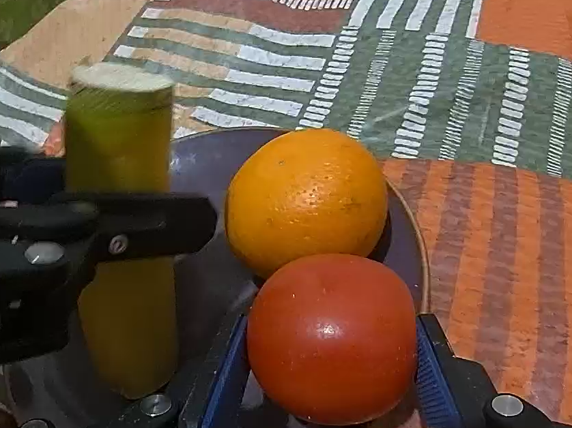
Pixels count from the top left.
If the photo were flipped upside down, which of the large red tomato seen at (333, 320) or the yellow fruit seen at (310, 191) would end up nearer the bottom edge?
The yellow fruit

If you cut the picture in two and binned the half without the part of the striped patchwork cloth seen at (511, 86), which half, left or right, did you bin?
Left

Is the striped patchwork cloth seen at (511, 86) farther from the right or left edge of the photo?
Left

